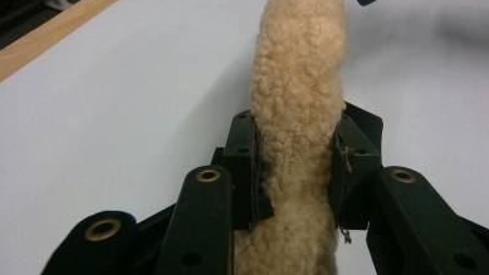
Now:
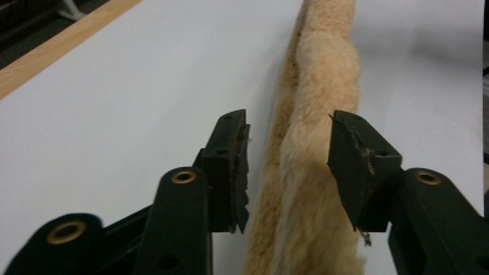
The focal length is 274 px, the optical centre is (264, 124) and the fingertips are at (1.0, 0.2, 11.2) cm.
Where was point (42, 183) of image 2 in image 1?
[39, 184]
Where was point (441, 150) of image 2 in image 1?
[476, 144]
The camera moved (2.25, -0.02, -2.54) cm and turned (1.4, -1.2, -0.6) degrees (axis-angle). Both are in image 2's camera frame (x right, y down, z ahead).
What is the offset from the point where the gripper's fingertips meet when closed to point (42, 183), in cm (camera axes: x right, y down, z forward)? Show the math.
Match in image 1: (39, 184)
Lens distortion: small
Corrected for the turn = (39, 184) rotated by (-1.4, 1.2, 0.6) degrees = (47, 188)
Shift in x = 47 − 42 = 5 px, too small to triangulate
Estimated depth ≈ 24.9 cm
Right of the camera ≈ -20.4 cm
Down from the camera ≈ 5.5 cm
Offset = (right, down, depth) − fingertips = (-20.4, 5.5, 24.9) − (1.0, 0.2, 11.2) = (-21.4, 5.3, 13.7) cm
Between the fingers? no
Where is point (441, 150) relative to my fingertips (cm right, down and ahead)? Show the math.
Match in image 1: (476, 144)
Lens distortion: small
Corrected for the turn = (476, 144) rotated by (-1.4, 1.2, 0.6) degrees = (486, 153)
Shift in x = 486 − 441 = 45 px
Pixels from centre = 486 − 264 = 222 px
Depth = (focal length × move right − pixels from centre × move ahead) ÷ shift = (274 × 2.25 − 222 × (-2.54)) ÷ 45 = (616.5 − (-563.88)) ÷ 45 = 1180.38 ÷ 45 = 26.2 cm
Right of the camera ≈ 17.2 cm
Down from the camera ≈ 2.5 cm
Offset = (right, down, depth) − fingertips = (17.2, 2.5, 26.2) − (1.0, 0.2, 11.2) = (16.2, 2.3, 15.0) cm
Between the fingers? no
